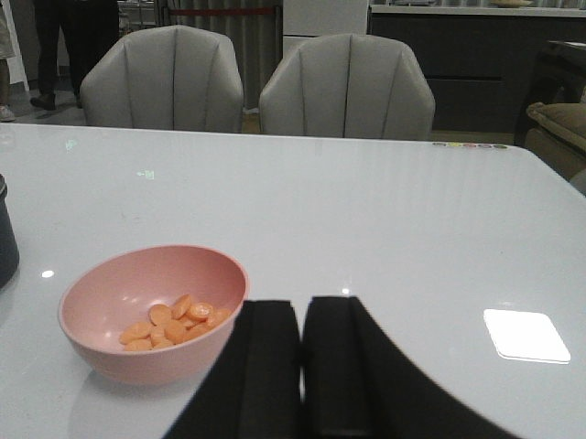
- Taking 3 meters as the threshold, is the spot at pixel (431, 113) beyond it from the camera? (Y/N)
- N.
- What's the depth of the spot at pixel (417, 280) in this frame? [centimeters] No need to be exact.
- 45 centimeters or so.
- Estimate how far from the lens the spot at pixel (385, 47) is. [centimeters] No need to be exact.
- It's 123 centimeters away.
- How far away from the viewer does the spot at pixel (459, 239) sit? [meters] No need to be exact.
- About 0.53 meters from the camera.
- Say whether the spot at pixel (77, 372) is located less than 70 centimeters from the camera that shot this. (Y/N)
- Y.
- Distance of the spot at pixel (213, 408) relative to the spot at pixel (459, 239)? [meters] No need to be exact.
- It's about 0.50 meters.
